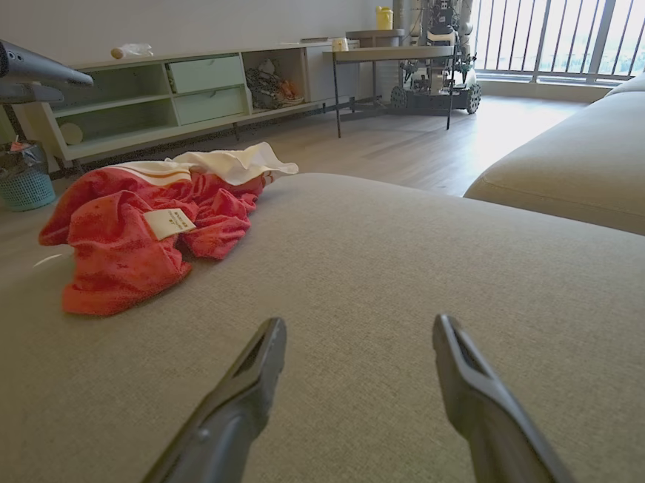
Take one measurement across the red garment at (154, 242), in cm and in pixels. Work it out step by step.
Actual size: about 17.3 cm
Endpoints: (39, 237), (233, 247)
Apparent size = sqrt((233 - 39)^2 + (247 - 237)^2) = 194 px
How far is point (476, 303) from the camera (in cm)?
23.5
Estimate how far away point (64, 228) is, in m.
0.317
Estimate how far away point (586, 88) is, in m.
2.844
